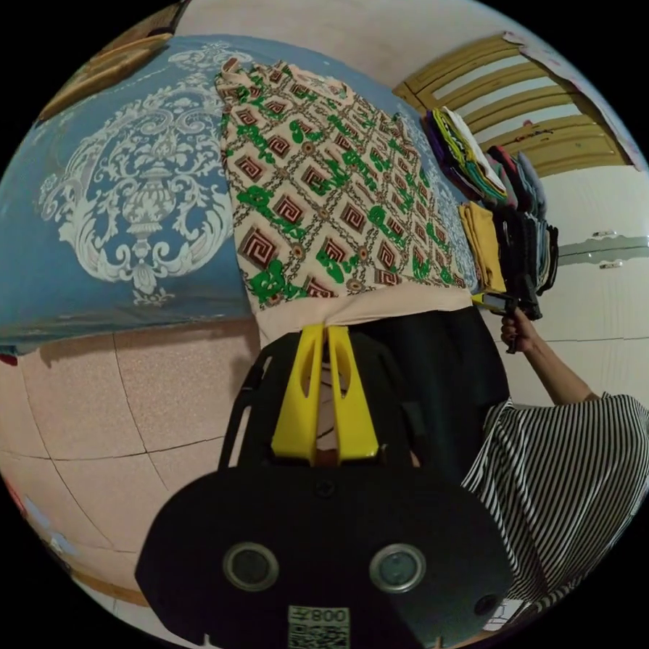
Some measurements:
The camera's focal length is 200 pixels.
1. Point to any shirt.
(x=315, y=191)
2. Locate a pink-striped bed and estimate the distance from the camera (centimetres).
No pink-striped bed visible.
